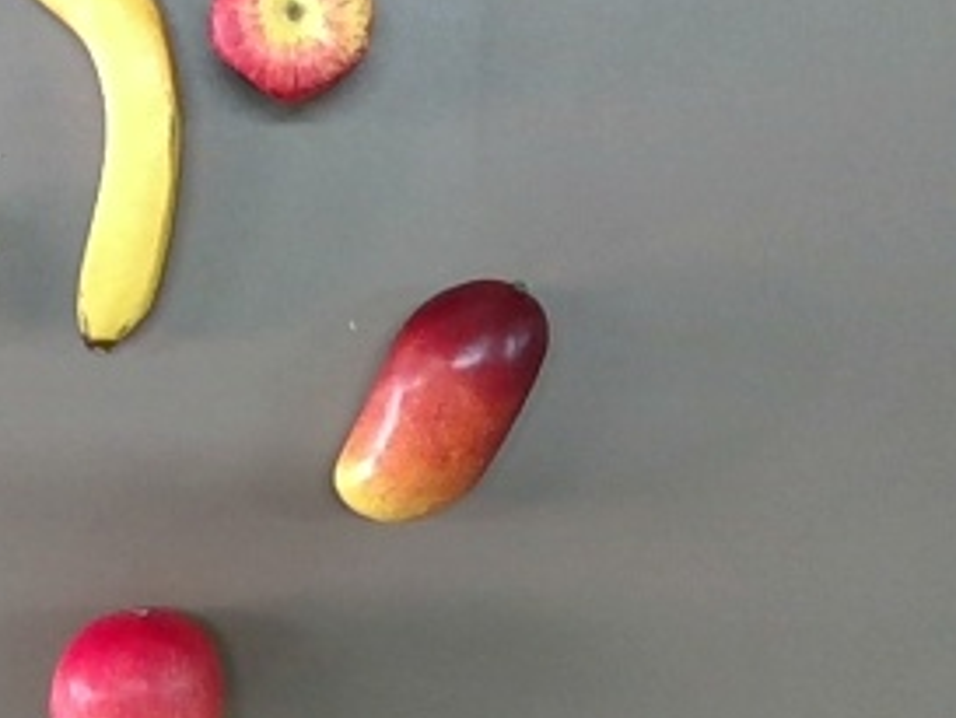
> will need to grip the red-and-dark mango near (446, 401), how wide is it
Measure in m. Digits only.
0.060
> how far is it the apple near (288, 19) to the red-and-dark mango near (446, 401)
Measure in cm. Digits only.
17.4
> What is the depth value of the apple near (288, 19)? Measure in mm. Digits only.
564
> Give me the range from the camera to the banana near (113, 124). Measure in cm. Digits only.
59.1
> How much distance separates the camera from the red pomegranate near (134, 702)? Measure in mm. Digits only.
578
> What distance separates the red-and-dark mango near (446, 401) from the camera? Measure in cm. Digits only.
57.9
